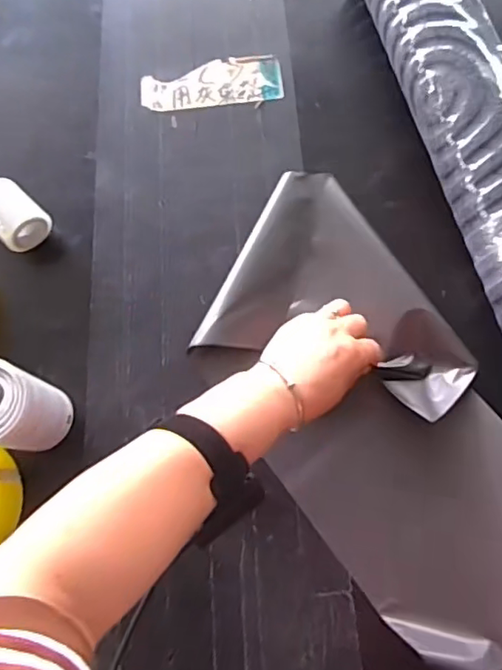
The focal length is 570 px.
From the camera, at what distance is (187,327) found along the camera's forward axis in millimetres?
598

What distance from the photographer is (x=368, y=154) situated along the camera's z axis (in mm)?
651

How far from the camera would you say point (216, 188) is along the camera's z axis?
642mm

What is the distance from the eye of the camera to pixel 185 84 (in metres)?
0.684

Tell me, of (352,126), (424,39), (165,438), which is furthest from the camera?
(352,126)

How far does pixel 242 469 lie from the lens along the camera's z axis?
457 mm

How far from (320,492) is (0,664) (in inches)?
12.38

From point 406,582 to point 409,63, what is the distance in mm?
521

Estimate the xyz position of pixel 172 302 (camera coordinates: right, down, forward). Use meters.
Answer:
(-0.081, -0.035, 0.610)

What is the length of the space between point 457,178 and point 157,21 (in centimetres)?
43.3

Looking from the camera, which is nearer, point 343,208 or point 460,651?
point 460,651

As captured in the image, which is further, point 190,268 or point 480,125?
point 190,268

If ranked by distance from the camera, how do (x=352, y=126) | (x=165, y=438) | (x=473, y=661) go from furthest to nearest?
1. (x=352, y=126)
2. (x=473, y=661)
3. (x=165, y=438)

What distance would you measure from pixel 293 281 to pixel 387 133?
223mm

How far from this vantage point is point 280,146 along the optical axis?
0.651 metres

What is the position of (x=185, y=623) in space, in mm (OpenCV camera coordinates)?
(-55, 255, 537)

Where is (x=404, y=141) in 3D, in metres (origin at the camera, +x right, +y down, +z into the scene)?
(0.182, -0.230, 0.652)

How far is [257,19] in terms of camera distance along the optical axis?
2.301 ft

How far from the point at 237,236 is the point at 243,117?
15.8 centimetres

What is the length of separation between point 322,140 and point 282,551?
44.3 cm

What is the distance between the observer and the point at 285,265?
0.603 metres

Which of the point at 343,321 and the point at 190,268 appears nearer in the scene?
the point at 343,321

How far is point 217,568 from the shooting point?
54.3cm
